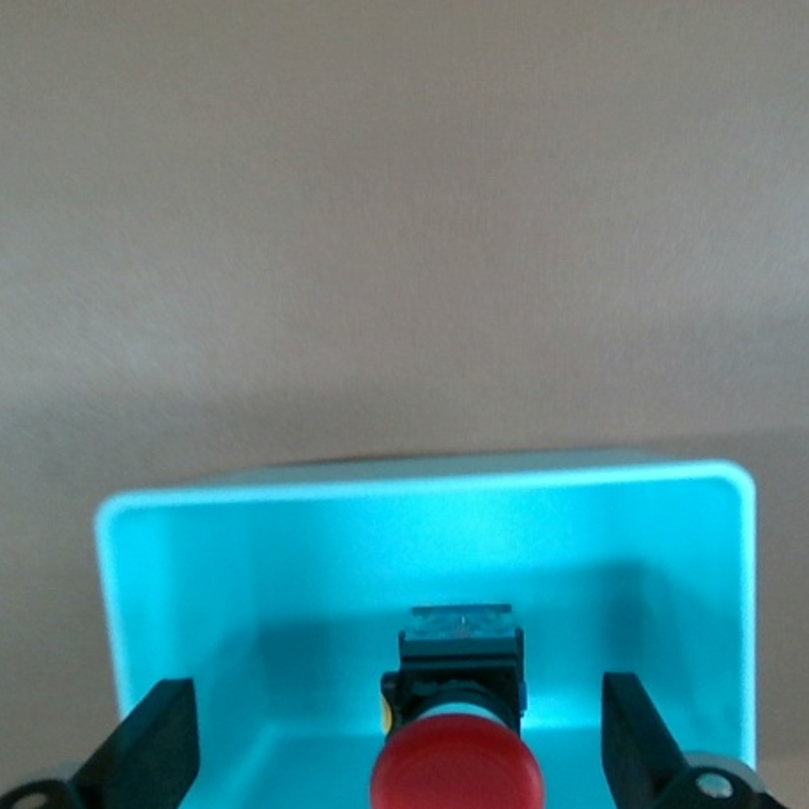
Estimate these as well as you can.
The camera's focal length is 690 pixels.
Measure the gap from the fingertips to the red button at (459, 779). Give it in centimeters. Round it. My estimate: 3 cm.
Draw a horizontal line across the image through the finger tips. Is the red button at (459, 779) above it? No.
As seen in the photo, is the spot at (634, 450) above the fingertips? Yes.
